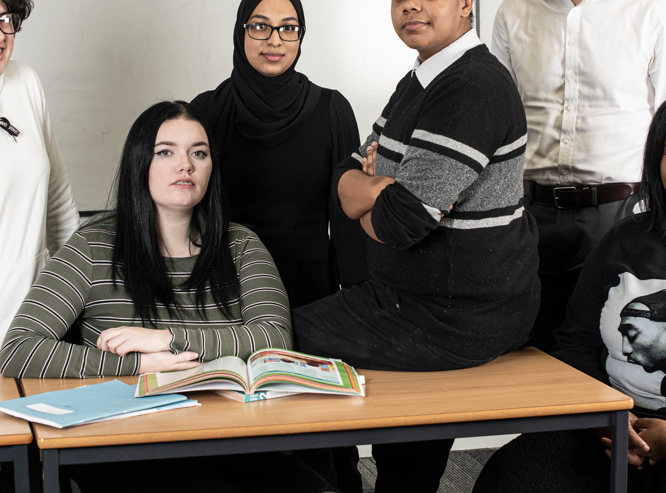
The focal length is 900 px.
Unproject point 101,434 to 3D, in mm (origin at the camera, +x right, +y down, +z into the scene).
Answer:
(-375, 303, 1496)

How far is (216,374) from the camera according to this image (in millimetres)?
1669

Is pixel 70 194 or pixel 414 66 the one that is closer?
pixel 414 66

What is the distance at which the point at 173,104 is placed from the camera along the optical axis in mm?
2128

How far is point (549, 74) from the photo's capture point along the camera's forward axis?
2.39 m

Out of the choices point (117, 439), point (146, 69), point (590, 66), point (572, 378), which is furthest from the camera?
point (146, 69)

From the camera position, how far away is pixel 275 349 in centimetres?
187

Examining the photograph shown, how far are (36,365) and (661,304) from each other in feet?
4.14

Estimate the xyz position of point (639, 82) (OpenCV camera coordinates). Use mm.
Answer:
(800, -428, 2319)

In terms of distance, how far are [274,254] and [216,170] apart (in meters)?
0.40

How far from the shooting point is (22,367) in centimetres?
185

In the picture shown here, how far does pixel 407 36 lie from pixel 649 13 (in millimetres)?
820

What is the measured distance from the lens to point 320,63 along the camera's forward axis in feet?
11.2

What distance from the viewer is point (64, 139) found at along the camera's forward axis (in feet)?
10.9

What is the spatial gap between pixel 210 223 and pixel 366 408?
0.67 m

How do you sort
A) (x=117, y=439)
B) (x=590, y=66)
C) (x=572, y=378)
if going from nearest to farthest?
(x=117, y=439)
(x=572, y=378)
(x=590, y=66)

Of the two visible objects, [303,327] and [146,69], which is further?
[146,69]

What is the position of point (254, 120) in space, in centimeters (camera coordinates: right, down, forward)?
(-21, -34, 242)

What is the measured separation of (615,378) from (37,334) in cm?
121

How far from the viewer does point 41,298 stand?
1.92 metres

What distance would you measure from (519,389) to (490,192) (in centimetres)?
38

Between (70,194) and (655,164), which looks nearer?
(655,164)

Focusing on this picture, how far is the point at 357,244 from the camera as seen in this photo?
2493 millimetres
